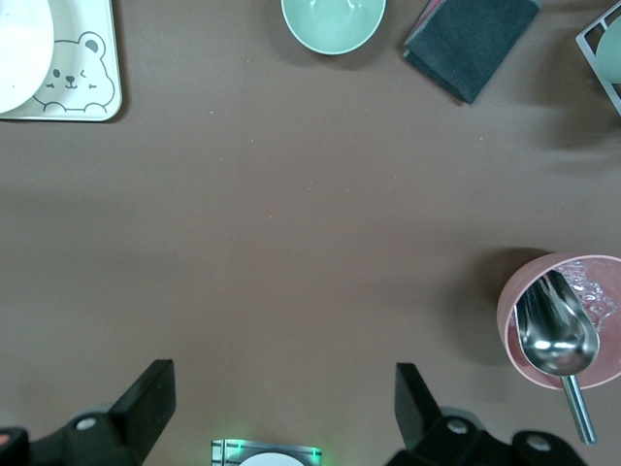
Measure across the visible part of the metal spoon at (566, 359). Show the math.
True span ≈ 8.2 cm
Opposite edges: (546, 372), (599, 340)
Span in the image = √((599 - 546)² + (372 - 340)²) = 62 px
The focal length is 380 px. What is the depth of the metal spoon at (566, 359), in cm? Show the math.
Depth = focal length · true span / span in the image = 380 · 8.2 / 62 = 50.3 cm
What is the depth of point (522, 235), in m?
0.557
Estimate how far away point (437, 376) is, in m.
0.625
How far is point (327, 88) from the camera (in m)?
0.506
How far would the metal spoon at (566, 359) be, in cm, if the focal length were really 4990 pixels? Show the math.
Depth = focal length · true span / span in the image = 4990 · 8.2 / 62 = 660.0 cm
